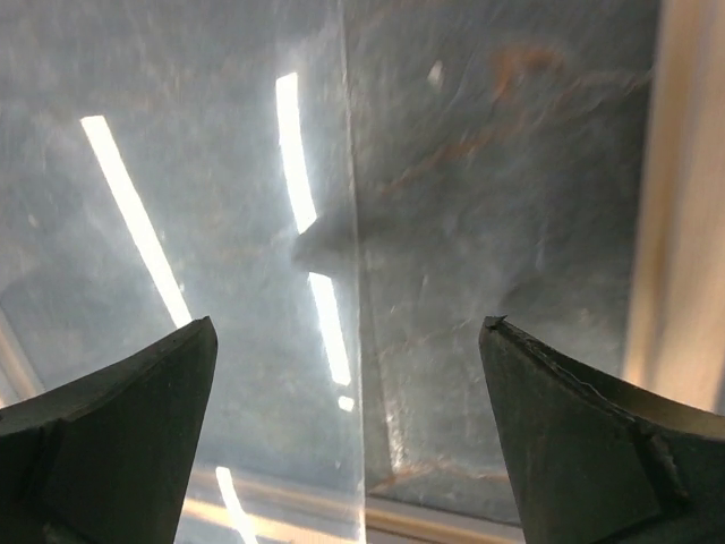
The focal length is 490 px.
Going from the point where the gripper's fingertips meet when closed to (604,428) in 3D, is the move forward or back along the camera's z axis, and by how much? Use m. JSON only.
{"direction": "back", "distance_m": 0.072}

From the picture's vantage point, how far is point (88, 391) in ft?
0.287

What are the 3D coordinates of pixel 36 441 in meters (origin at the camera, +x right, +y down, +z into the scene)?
(-0.044, 0.023, 0.064)

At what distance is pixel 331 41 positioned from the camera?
0.138 meters

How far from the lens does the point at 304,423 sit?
0.219m

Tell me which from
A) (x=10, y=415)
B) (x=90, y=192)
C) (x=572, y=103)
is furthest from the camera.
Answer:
(x=90, y=192)

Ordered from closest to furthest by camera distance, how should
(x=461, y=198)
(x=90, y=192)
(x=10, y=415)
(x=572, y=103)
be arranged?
(x=10, y=415) < (x=572, y=103) < (x=461, y=198) < (x=90, y=192)

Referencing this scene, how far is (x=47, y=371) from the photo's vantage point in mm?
272

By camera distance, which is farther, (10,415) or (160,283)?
(160,283)

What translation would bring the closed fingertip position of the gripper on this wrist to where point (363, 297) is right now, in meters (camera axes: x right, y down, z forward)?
(0.005, -0.008, 0.026)

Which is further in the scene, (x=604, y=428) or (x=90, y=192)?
(x=90, y=192)

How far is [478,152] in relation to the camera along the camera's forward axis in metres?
0.139

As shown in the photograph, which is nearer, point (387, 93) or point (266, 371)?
point (387, 93)

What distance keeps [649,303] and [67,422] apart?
0.146 meters

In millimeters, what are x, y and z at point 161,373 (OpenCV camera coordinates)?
(-44, 22, 105)

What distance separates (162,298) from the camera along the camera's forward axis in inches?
8.33

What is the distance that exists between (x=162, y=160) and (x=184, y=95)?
1.07 inches

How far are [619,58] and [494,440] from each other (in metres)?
0.134

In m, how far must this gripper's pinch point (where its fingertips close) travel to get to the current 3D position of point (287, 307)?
0.048

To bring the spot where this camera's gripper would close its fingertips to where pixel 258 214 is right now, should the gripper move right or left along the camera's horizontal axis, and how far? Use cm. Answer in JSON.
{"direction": "left", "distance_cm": 3.2}

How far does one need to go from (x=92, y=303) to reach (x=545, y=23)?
0.719ft

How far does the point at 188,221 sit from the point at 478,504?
0.543 ft

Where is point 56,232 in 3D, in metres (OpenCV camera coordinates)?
(-0.137, -0.018, 0.215)

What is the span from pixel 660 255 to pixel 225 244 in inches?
5.64

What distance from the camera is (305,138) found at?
0.155m

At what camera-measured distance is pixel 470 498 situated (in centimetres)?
20.5

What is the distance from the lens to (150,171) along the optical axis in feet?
0.594
